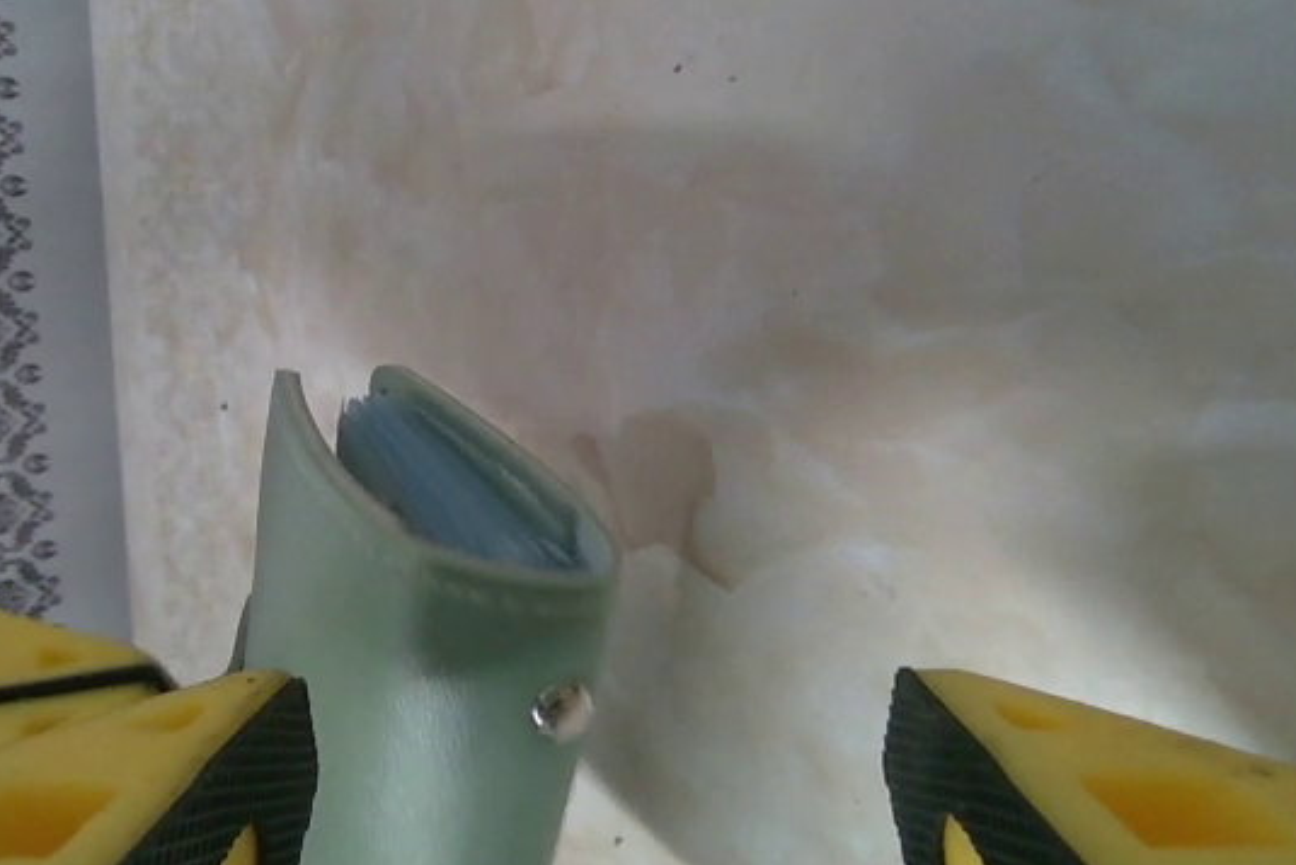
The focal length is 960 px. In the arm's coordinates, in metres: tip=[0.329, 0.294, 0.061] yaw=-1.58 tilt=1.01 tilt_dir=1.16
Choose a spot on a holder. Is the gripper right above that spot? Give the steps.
Holder: at (439, 737)
Spot straight below the gripper: (916, 609)
Gap right in the picture ≈ -0.018 m
Gap up in the picture ≈ -0.008 m
Picture right, in the arm's axes = (cos(yaw), sin(yaw)) = (cos(-1.58), sin(-1.58)) = (-0.009, -1.000)
Picture up, in the arm's axes = (-sin(yaw), cos(yaw)) = (1.000, -0.009)
Move = gap right × picture right + gap up × picture up = -0.018 × (-0.009, -1.000) + (-0.008) × (1.000, -0.009) = (-0.008, 0.018) m
Goal = tip + move = (0.329, 0.294) + (-0.008, 0.018) = (0.321, 0.312) m
Distance to move = √((-0.008)² + 0.018²) = 0.01970 m
Lined up (within 0.02 m)? 0.01970 < 0.02, so yes
